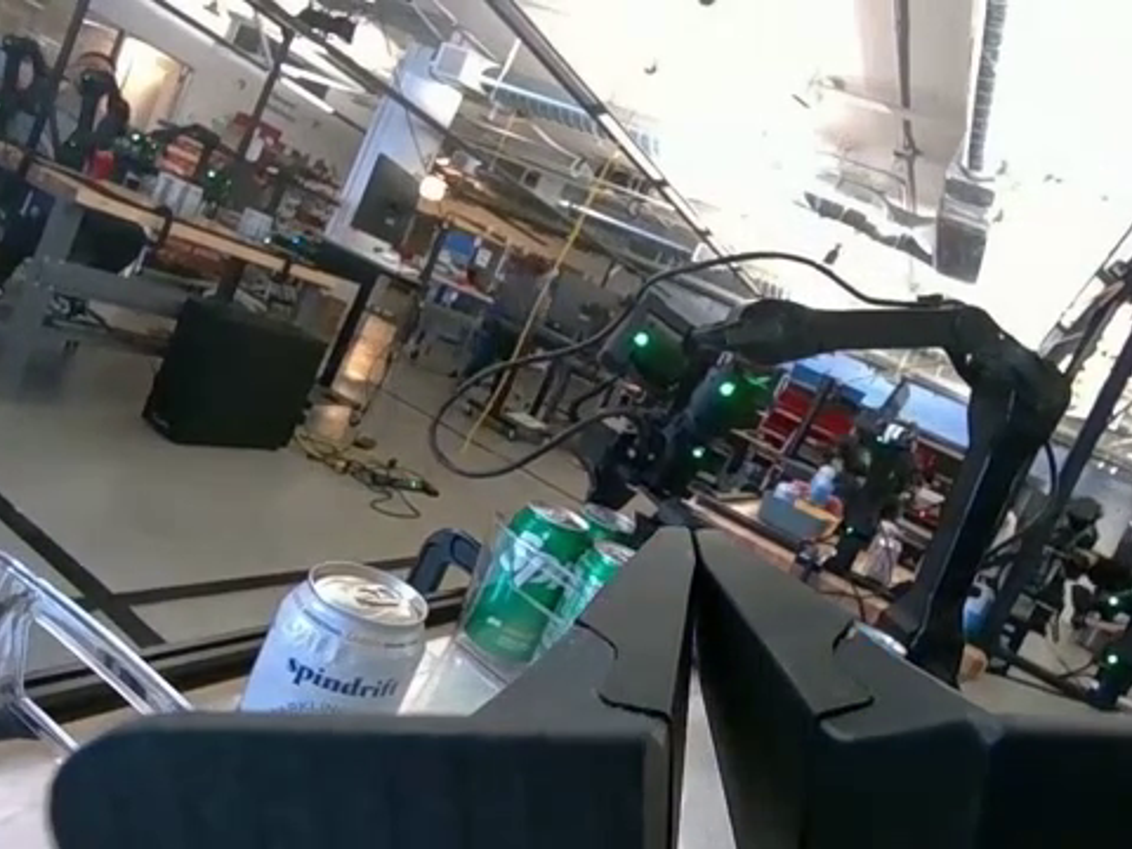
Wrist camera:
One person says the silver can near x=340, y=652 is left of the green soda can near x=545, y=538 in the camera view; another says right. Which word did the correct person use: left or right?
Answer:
Left.
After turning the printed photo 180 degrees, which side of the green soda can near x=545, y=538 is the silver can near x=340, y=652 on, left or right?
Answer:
Right.
